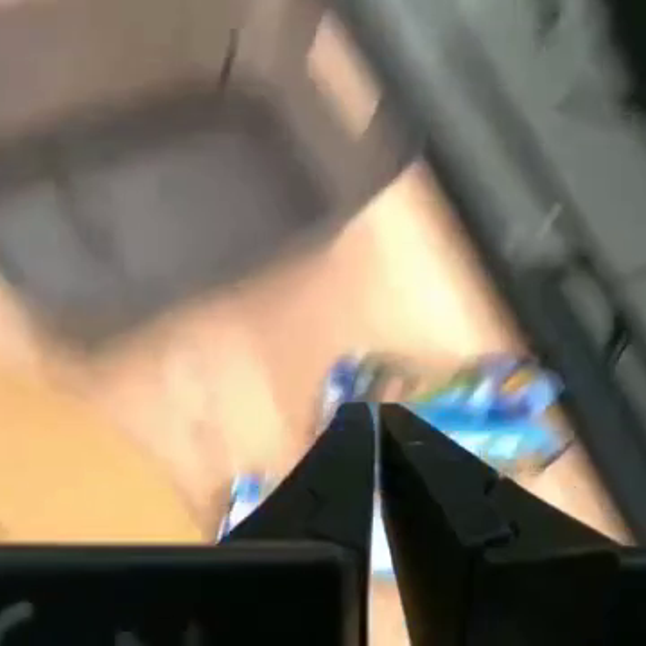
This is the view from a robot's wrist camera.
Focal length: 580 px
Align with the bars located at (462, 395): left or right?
right
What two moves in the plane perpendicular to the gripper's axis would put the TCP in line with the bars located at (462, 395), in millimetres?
right 63; down 83
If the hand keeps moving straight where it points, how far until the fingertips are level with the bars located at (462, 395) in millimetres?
172
